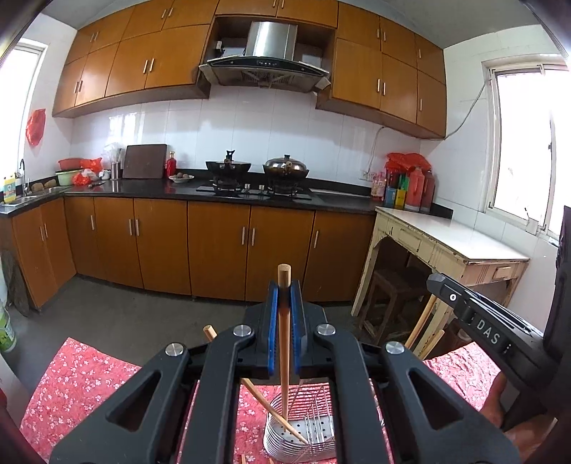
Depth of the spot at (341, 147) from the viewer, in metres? approx. 1.725 m
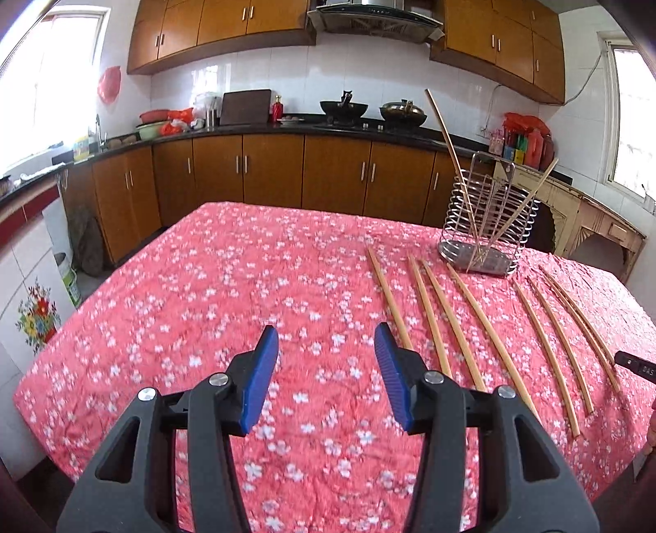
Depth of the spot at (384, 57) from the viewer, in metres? approx. 1.377 m
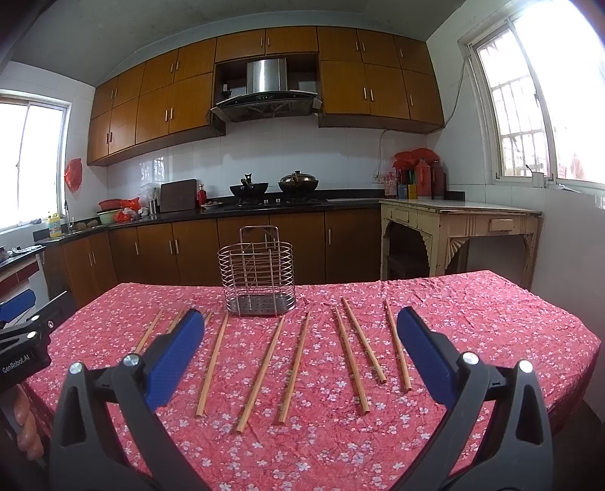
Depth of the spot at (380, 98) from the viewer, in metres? approx. 1.541 m
